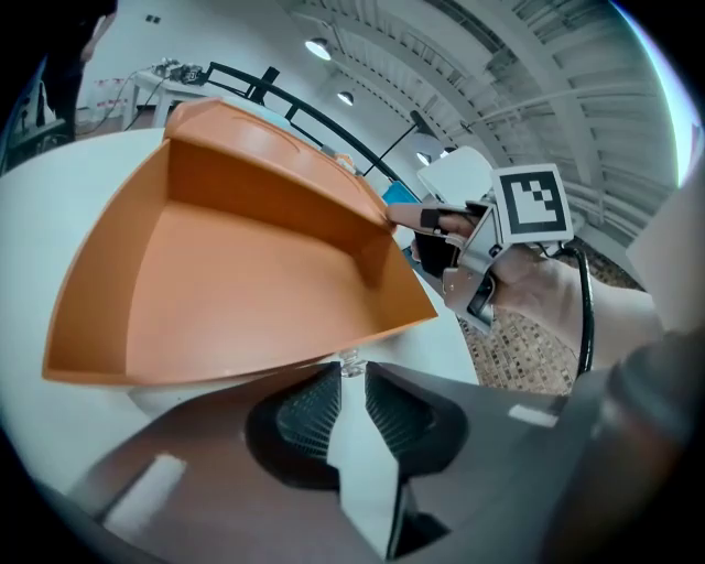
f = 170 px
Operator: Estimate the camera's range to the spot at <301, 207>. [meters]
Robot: 0.143 m
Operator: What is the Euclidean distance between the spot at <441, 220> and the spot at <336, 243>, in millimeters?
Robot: 122 mm
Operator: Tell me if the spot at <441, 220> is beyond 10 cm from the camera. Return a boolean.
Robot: true
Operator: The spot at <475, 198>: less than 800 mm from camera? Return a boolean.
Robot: true
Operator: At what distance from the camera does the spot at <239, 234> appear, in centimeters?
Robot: 12.0 cm
